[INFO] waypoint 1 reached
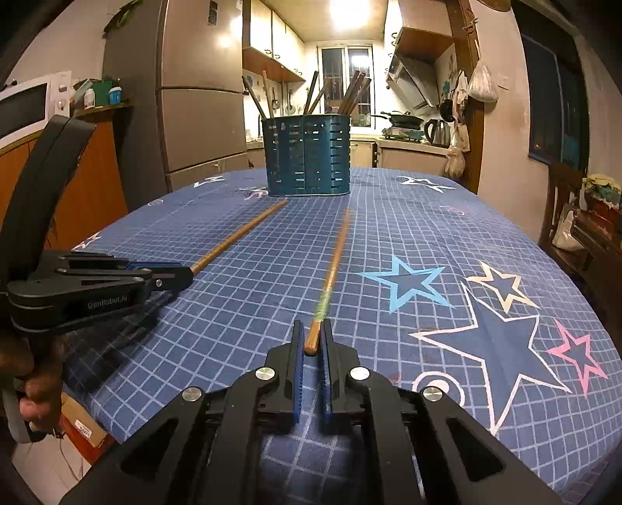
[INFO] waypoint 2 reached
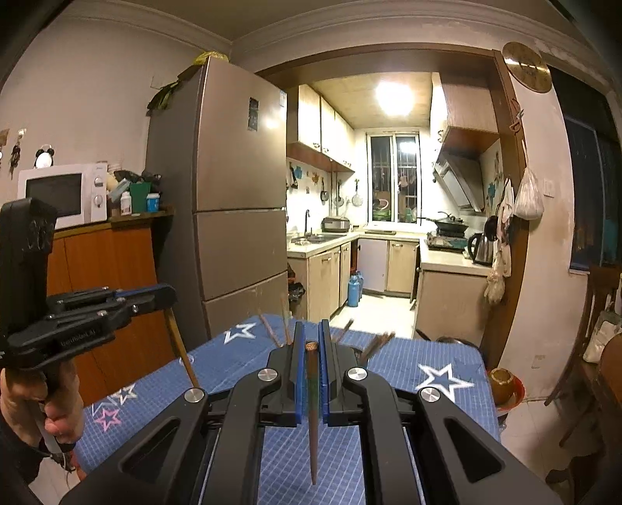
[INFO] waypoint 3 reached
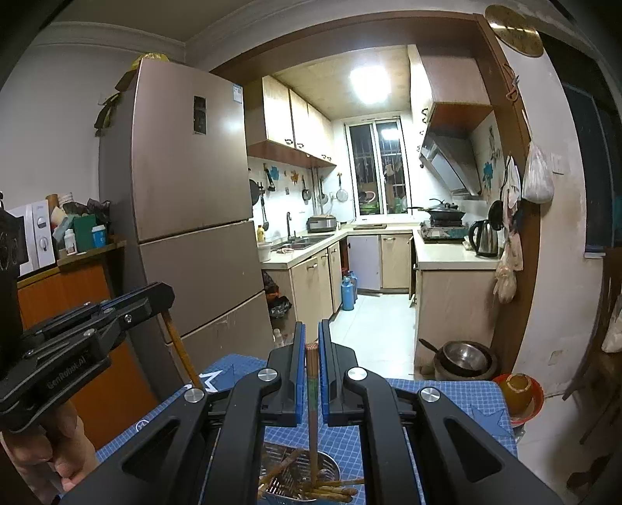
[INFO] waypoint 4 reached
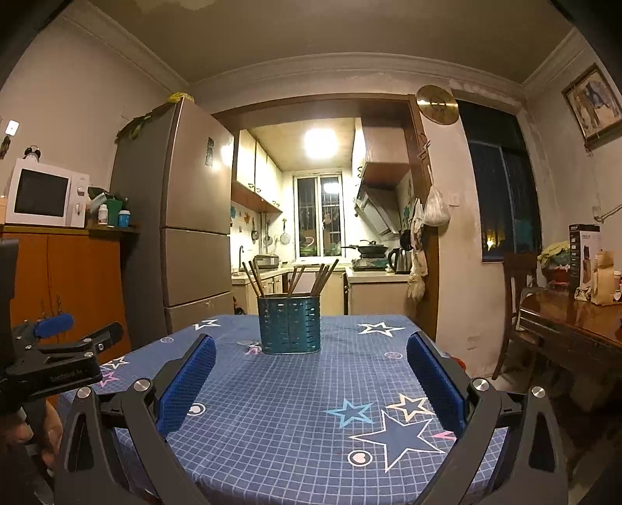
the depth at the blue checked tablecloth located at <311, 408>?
~0.319 metres
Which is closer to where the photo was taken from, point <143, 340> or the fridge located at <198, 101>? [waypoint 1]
point <143, 340>
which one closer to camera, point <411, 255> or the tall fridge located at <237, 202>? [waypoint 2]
the tall fridge located at <237, 202>
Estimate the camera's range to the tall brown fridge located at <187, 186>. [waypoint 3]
~0.738 metres
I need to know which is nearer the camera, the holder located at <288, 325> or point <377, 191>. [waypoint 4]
the holder located at <288, 325>
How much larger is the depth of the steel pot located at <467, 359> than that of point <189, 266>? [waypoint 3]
~0.285 metres
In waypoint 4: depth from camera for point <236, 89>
~1.535 metres
